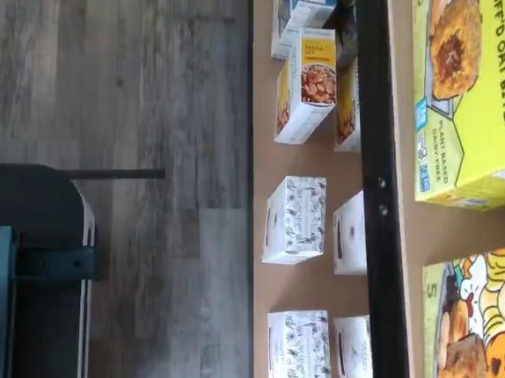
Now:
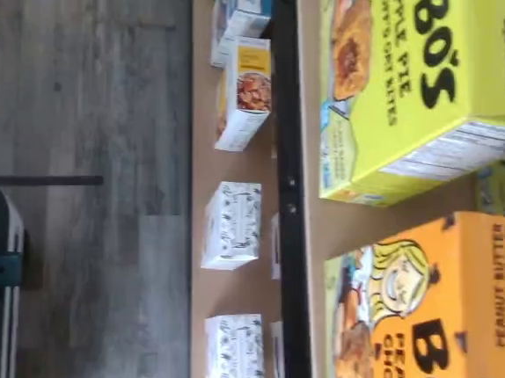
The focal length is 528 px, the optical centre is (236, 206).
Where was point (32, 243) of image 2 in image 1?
[99, 236]
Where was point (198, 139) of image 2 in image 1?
[258, 132]
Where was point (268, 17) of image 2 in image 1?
[333, 6]
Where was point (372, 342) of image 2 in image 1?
[488, 357]
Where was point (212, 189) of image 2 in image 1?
[274, 182]
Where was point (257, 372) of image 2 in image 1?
[324, 369]
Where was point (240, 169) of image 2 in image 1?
[303, 162]
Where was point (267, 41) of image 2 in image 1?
[333, 32]
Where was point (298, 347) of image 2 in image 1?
[390, 354]
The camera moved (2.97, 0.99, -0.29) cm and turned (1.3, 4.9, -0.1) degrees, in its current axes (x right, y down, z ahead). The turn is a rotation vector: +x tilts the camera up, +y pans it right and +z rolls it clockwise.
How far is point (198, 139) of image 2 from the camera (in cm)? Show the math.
In image 1: (258, 132)
Lens distortion: small
Without the rotation = (258, 132) rotated by (-1.3, -4.9, 0.1) degrees = (213, 144)
Disparity in x = 213 - 198 = 15 px
Pixels from centre = 213 - 236 = -23 px
Depth = (focal length * move right - pixels from centre * move ahead) / disparity = (528 * 2.97 - (-23) * (-0.29)) / 15 = (1568.16 - 6.67) / 15 = 1561.49 / 15 = 104.1 cm
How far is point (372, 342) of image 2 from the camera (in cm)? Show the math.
In image 1: (488, 357)
Lens distortion: small
Without the rotation = (488, 357) rotated by (-1.3, -4.9, 0.1) degrees = (436, 365)
Disparity in x = 436 - 372 = 64 px
Pixels from centre = 436 - 236 = 200 px
Depth = (focal length * move right - pixels from centre * move ahead) / disparity = (528 * 2.97 - 200 * (-0.29)) / 64 = (1568.16 - (-58)) / 64 = 1626.16 / 64 = 25.4 cm
